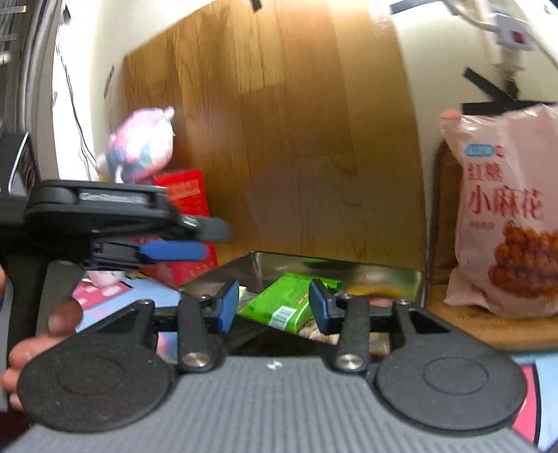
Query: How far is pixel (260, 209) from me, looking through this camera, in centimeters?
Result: Around 44.3 centimeters.
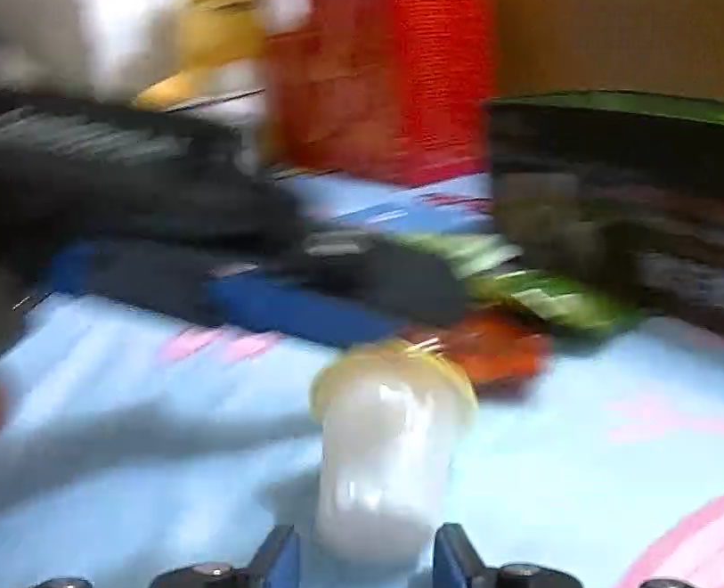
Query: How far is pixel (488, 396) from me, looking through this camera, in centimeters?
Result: Around 22.6 centimeters.
